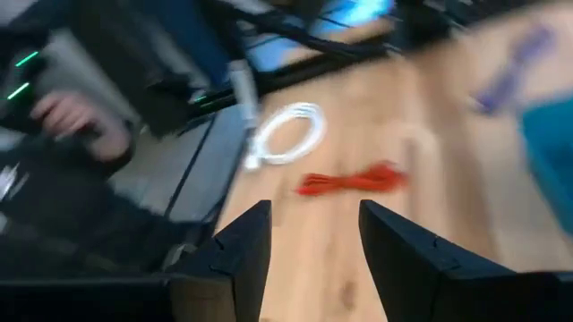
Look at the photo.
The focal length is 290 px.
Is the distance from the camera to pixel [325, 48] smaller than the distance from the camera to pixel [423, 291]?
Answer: no
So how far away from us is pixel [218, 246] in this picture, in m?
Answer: 0.069 m
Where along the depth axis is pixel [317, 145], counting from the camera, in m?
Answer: 0.502 m
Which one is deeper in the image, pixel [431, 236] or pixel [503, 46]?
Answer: pixel [503, 46]
